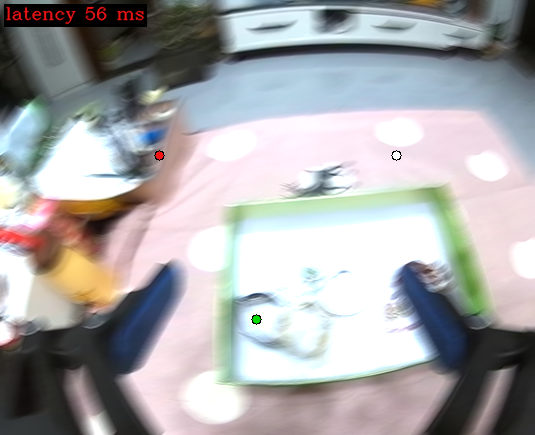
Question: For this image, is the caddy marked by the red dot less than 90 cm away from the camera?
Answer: yep

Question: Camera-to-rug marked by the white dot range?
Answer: roughly 42.1 cm

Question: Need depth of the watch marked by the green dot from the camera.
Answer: roughly 31.0 cm

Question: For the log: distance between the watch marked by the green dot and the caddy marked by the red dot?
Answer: roughly 28.2 cm

